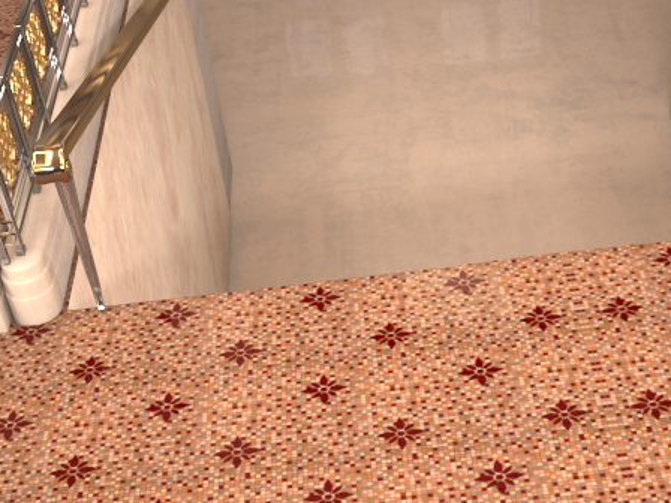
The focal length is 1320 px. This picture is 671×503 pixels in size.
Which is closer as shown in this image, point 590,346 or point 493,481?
point 493,481

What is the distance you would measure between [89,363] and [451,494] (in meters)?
1.57

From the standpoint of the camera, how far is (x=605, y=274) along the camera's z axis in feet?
16.7

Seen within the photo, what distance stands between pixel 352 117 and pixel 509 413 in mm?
8058

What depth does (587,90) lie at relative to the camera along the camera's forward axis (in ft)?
40.3

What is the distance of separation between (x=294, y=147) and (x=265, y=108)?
0.82 m

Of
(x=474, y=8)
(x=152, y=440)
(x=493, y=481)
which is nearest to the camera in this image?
(x=493, y=481)

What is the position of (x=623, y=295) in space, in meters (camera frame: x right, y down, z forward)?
(1.10, 0.17, 4.97)

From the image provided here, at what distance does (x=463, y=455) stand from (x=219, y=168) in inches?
265

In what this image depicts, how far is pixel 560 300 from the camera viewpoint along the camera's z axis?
16.4 ft

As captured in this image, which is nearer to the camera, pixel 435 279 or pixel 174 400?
pixel 174 400

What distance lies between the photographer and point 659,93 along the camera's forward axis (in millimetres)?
12081

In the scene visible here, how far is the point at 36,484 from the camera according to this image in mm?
4518

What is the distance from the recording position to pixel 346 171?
457 inches

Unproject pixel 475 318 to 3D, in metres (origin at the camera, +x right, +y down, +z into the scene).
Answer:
(0.53, 0.25, 4.97)

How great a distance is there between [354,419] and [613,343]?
100 centimetres

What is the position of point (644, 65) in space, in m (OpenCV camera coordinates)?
(2.93, -1.76, 12.54)

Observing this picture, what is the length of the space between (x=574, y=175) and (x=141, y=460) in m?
7.24

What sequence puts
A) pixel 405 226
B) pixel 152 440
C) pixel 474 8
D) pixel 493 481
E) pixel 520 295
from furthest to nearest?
pixel 474 8 → pixel 405 226 → pixel 520 295 → pixel 152 440 → pixel 493 481

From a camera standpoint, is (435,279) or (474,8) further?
(474,8)

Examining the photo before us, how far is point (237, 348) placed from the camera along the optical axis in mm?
4993

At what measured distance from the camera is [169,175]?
8.29m

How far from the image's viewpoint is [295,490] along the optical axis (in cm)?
434
